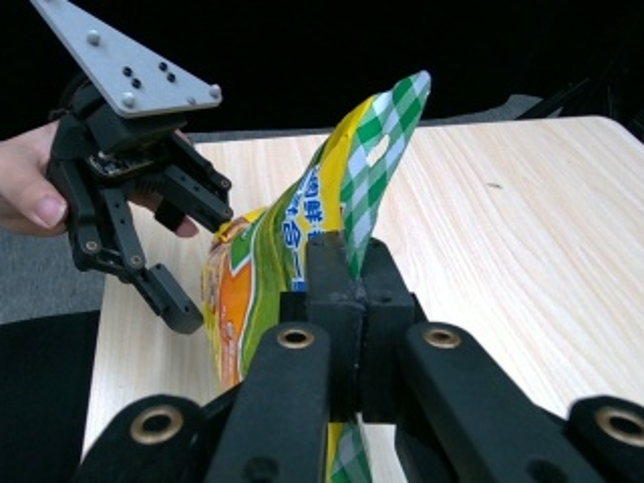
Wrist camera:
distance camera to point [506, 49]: 134.4 cm
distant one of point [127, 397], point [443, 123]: Point [443, 123]
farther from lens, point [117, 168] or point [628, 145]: Point [628, 145]
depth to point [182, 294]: 22.4 cm
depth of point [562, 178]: 47.8 cm
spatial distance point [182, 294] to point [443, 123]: 141.5 cm
